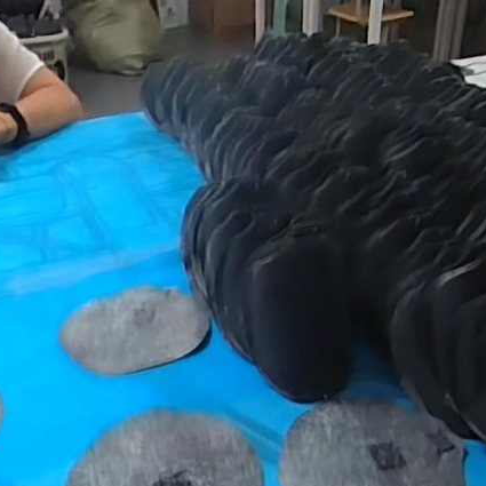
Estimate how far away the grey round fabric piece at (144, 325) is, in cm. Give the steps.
Edges: (66, 353), (203, 307)
Actual span ≈ 14.7 cm
Span in the image = √((203 - 66)² + (353 - 307)²) = 145 px
Focal length ≈ 690 px
Depth = focal length × actual span / span in the image = 690 × 14.7 / 145 = 70.0 cm
